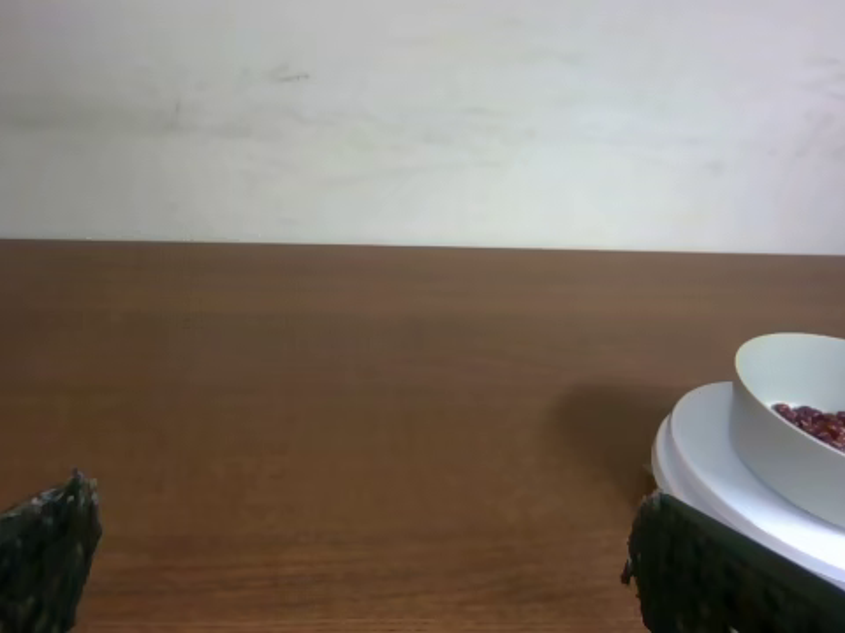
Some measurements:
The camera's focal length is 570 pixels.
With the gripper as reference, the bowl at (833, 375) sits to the right.
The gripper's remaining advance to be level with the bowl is 20.6 cm.
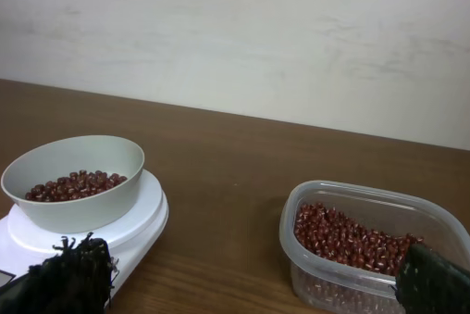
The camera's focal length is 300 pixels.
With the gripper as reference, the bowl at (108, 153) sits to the left.
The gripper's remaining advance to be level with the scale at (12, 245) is 13.7 cm.
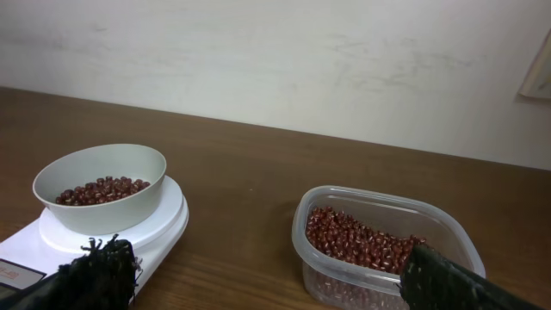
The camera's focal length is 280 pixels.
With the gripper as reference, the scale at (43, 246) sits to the left.
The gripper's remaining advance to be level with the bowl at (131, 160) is 23.4 cm.
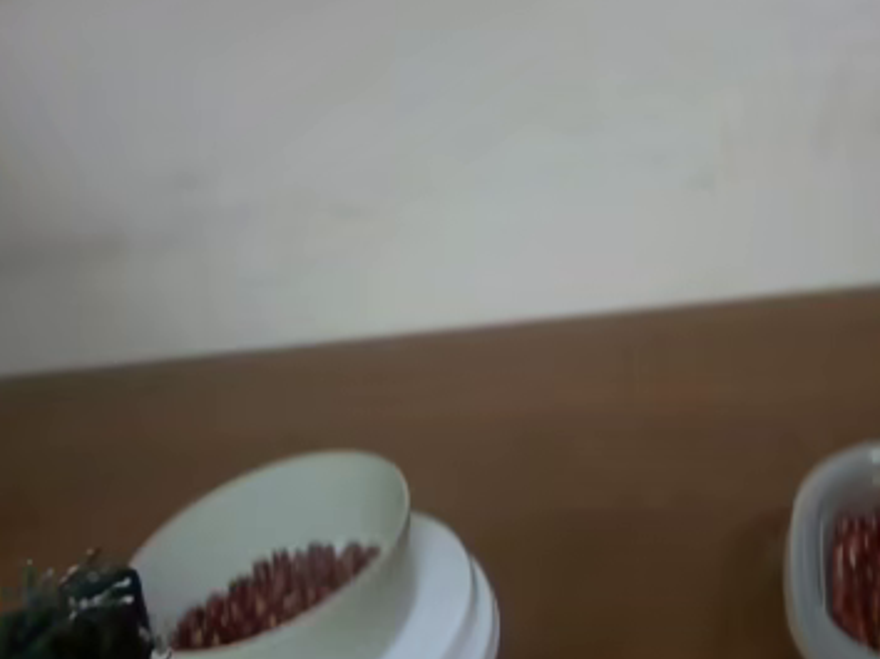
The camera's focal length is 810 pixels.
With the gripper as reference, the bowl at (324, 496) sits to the left.
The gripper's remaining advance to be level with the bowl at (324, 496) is 23.6 cm.
